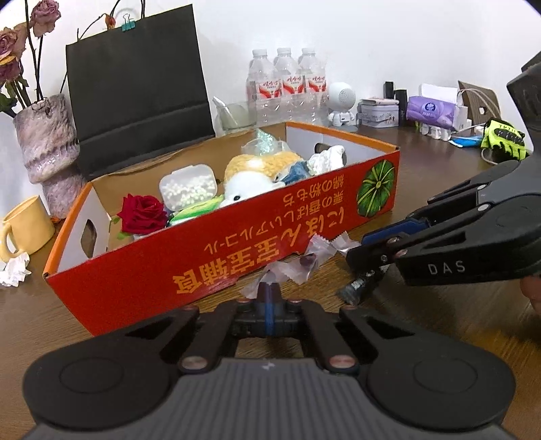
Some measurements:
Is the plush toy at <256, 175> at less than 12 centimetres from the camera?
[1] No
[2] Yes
[1]
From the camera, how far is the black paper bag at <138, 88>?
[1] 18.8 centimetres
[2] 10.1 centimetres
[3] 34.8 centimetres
[3]
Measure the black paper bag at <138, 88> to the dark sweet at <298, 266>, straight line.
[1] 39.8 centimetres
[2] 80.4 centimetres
[1]
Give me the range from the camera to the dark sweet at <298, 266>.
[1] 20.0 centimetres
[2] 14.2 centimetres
[1]
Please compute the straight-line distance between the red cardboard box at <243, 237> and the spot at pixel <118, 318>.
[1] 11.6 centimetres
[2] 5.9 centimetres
[1]
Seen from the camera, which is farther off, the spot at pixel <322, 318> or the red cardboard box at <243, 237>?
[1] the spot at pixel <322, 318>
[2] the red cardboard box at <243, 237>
[2]
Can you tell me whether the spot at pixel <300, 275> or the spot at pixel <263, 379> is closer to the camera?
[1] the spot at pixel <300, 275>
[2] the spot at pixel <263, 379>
[2]
